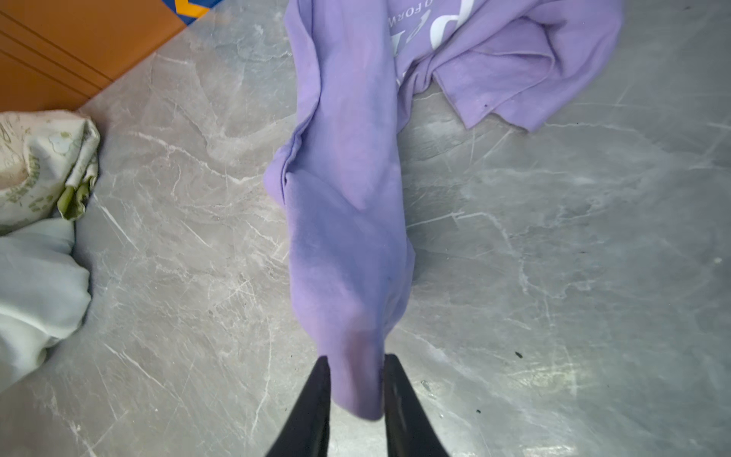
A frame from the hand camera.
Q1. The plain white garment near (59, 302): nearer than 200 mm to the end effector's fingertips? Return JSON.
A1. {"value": false}

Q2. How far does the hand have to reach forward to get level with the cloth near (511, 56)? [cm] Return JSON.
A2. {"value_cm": 17.8}

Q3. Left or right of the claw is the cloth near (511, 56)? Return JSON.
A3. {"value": "right"}

